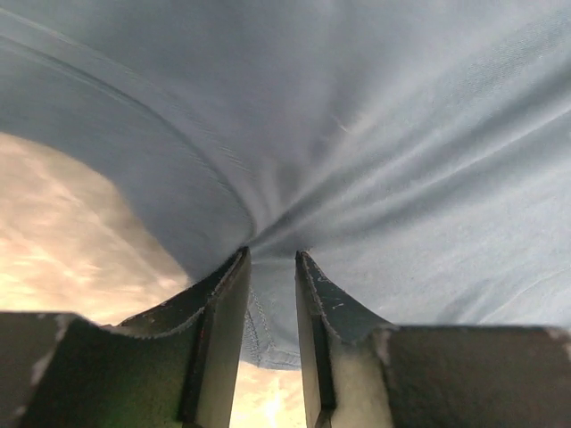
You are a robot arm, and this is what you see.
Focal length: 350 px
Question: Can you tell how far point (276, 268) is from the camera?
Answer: 16.5 cm

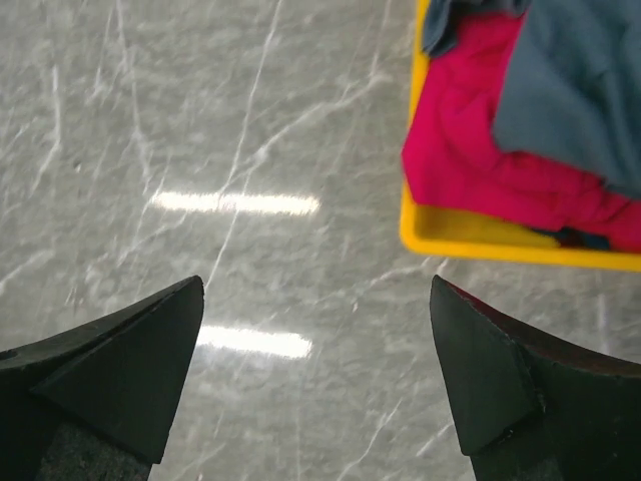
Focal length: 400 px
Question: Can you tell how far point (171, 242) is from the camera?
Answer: 43.8 cm

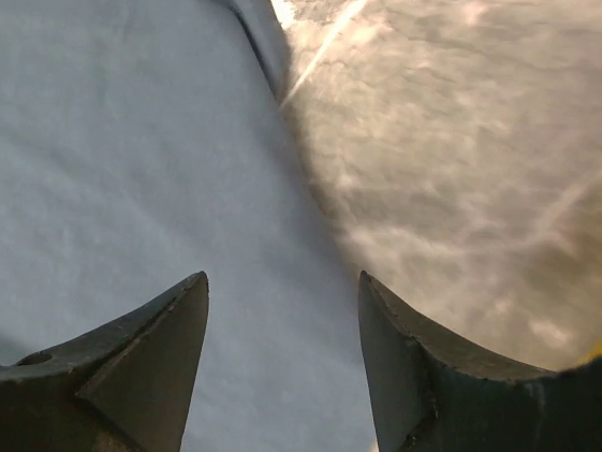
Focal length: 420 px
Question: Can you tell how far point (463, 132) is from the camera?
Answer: 17.4 cm

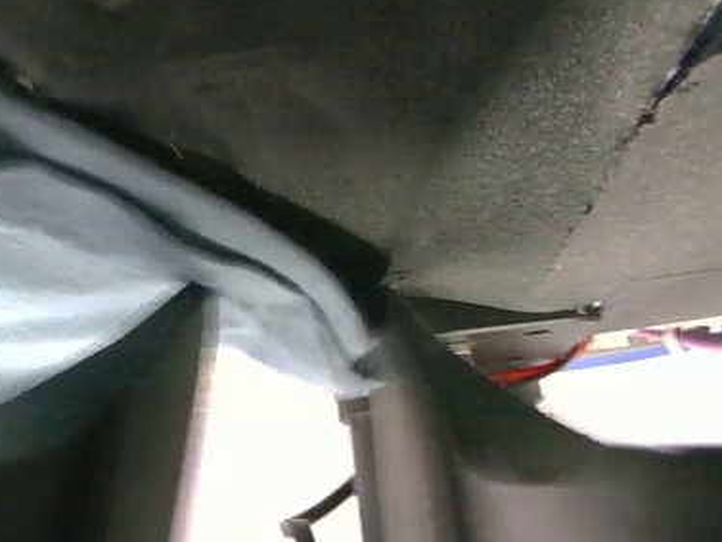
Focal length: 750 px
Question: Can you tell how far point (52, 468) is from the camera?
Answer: 6.1 cm

